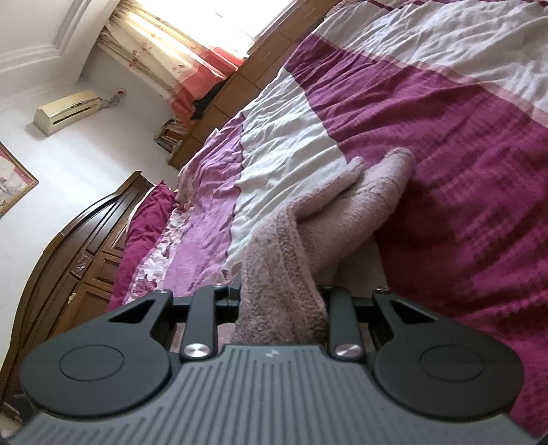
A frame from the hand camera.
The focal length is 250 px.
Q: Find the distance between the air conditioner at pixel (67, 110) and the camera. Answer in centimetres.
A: 163.4
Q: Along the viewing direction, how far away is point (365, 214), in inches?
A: 5.1
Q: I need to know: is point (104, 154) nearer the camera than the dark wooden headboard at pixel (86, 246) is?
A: No
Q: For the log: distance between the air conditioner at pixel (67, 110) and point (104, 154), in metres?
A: 0.625
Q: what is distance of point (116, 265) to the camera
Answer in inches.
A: 50.4
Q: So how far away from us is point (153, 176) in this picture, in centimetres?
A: 224.5
